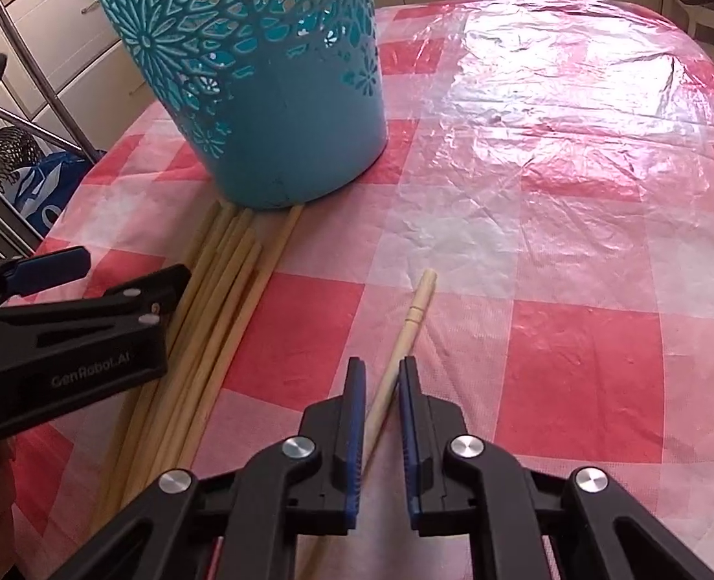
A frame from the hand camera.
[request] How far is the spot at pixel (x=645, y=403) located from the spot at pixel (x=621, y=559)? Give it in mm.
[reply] Approx. 79 mm.
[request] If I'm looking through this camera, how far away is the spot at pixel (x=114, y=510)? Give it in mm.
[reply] Approx. 125 mm.
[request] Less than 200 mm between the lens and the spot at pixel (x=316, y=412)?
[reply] Yes.
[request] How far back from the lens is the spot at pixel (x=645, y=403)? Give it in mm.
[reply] Approx. 101 mm.
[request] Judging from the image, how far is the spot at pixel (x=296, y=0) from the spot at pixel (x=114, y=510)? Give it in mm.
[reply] Approx. 208 mm.
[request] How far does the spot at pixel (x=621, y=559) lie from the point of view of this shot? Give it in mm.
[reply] Approx. 42 mm.
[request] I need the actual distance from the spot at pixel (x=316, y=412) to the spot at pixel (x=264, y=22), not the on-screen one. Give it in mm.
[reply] Approx. 124 mm.
